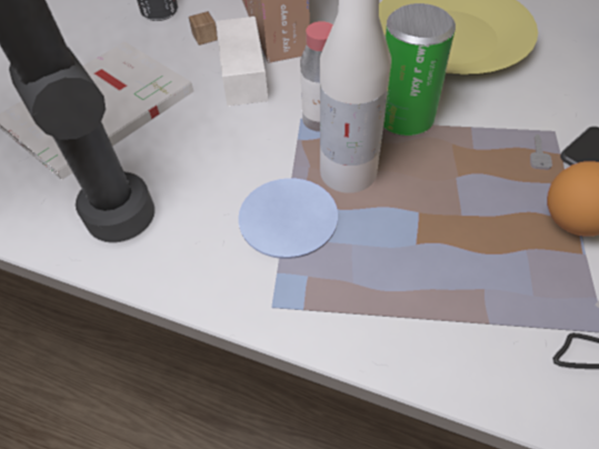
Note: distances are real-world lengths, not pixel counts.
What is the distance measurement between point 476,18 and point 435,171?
29.3 centimetres

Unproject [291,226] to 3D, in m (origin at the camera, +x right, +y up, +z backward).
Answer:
(-0.007, -0.002, -0.512)

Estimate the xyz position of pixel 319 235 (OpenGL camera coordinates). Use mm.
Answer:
(19, -10, -504)

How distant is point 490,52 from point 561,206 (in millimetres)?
284

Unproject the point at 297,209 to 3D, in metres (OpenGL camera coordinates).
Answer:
(-0.002, 0.015, -0.524)

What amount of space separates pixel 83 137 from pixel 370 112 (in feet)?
0.78

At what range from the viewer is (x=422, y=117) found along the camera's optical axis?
22.19 inches

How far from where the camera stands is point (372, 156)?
50.9 centimetres

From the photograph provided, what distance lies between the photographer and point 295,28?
2.135 ft

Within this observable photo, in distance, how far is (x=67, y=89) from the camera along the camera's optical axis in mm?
382

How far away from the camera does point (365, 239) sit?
0.50m

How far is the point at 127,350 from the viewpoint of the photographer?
1143 mm

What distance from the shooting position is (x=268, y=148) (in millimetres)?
586

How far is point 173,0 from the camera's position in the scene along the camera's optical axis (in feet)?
2.42

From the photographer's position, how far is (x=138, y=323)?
3.879 ft
